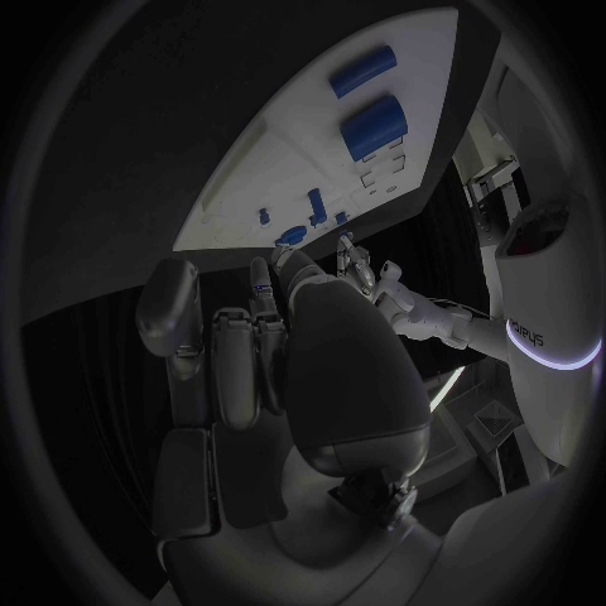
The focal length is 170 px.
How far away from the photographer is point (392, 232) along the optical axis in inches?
45.07

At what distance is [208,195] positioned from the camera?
15.5cm

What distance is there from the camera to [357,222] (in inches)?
19.26

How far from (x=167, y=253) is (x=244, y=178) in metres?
0.194

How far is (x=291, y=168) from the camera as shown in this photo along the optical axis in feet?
0.517

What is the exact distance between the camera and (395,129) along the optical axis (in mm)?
109

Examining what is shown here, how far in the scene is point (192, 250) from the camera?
0.893 feet

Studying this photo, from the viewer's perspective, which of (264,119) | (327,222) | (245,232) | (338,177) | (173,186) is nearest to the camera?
(264,119)

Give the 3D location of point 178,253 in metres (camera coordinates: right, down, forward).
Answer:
(-0.215, -0.070, 0.252)

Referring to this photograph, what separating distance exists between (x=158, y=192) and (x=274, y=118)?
0.130 meters

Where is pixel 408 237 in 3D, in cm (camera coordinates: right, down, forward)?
(84.6, -39.7, 111.5)

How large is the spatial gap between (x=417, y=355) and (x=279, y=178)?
141.6 centimetres

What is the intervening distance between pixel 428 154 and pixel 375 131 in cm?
18.0

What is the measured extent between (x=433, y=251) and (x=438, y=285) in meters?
0.217

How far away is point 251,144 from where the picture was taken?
0.376 ft

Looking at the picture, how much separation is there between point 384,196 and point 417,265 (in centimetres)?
106.4

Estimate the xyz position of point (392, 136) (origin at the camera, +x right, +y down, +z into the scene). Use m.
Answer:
(0.087, -0.124, 0.116)

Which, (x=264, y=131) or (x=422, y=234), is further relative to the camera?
(x=422, y=234)

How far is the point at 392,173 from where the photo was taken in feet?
0.660

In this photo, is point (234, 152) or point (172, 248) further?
point (172, 248)

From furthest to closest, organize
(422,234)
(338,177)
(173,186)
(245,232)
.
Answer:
1. (422,234)
2. (245,232)
3. (338,177)
4. (173,186)

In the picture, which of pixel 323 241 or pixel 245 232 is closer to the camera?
pixel 245 232

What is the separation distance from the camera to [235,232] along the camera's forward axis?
275mm
